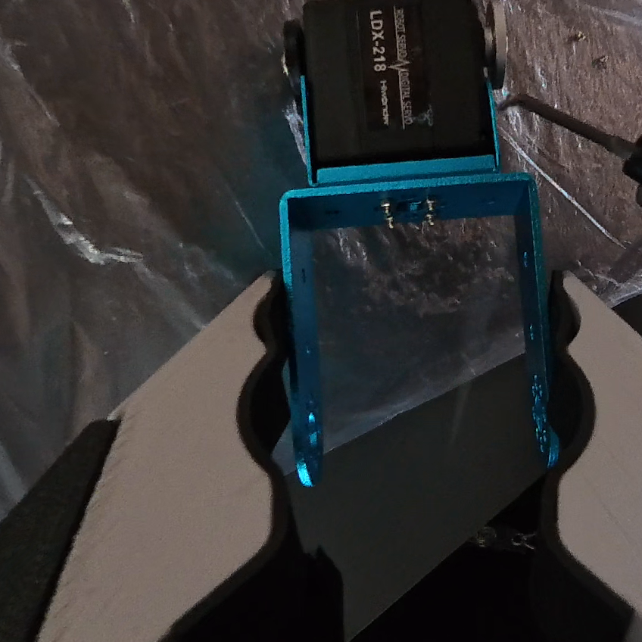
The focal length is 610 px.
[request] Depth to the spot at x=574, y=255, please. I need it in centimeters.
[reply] It's 21.9 centimeters away.
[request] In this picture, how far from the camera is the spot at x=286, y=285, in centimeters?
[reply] 13.0 centimeters from the camera.
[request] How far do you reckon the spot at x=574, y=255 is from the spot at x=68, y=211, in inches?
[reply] 6.6 inches or so.
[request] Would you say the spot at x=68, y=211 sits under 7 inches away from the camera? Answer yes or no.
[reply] yes
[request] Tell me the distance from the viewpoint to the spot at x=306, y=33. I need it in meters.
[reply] The depth is 0.145 meters.
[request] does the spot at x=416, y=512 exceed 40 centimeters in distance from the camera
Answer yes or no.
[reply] no
